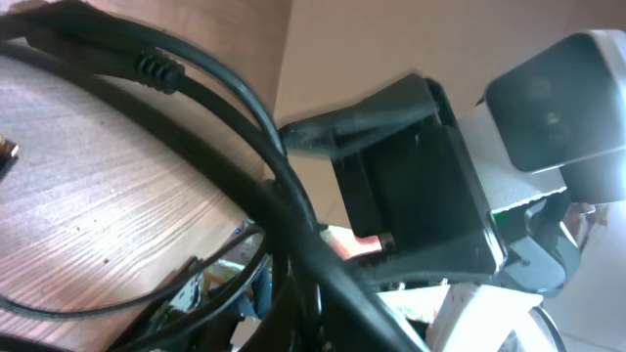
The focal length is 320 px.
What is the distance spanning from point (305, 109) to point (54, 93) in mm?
647

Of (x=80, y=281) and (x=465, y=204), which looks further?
(x=80, y=281)

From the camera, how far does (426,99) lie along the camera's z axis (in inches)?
5.55

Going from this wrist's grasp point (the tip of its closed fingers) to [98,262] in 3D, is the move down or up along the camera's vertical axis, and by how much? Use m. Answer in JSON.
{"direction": "down", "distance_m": 0.066}

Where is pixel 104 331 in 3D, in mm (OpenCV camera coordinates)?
(-273, 202, 409)

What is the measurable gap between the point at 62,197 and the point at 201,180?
0.276 metres

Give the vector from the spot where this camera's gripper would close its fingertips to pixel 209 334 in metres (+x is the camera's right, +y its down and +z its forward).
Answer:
(-0.154, 0.202, 0.375)

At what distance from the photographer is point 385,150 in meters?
0.162

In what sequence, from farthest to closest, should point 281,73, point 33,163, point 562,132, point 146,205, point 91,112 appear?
point 281,73 > point 146,205 > point 91,112 > point 33,163 > point 562,132

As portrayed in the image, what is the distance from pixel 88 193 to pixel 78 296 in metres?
0.123

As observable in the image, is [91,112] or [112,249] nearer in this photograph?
[91,112]

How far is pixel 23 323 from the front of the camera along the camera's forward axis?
0.292 meters

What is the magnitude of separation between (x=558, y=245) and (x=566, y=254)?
0.039 ft

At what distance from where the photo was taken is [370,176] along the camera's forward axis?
169mm

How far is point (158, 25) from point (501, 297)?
0.454m

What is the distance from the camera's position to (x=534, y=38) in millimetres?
734

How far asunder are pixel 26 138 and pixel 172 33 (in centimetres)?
20.7

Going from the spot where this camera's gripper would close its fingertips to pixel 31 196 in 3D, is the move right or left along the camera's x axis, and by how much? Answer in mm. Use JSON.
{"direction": "left", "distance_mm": 238}

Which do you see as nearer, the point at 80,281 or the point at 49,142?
the point at 49,142

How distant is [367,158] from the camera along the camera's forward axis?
0.169 m

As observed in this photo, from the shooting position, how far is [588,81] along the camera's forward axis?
0.107 meters

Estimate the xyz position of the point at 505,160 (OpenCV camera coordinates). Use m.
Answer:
(0.085, -0.007, 0.140)

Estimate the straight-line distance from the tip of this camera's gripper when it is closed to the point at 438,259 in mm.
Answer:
57

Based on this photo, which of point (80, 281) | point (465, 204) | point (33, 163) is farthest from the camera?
point (80, 281)

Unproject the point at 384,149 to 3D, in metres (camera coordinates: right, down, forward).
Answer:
(0.036, -0.014, 0.163)

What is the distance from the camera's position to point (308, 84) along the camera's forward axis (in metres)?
0.846

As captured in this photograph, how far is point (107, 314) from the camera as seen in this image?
394 mm
